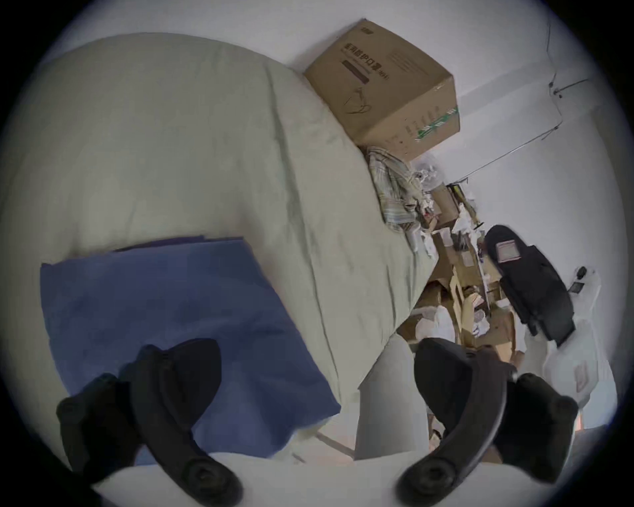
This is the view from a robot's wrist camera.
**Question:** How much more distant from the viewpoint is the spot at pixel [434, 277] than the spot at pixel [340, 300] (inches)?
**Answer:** 31.9

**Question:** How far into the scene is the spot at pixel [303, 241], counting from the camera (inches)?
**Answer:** 10.4

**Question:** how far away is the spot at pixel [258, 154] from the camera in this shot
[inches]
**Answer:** 10.6

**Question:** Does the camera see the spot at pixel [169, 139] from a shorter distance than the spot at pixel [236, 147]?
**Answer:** Yes.

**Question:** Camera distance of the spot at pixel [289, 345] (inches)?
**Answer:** 7.3

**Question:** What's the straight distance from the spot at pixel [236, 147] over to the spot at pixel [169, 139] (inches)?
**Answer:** 4.1

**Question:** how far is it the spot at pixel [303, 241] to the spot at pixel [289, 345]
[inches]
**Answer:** 5.5

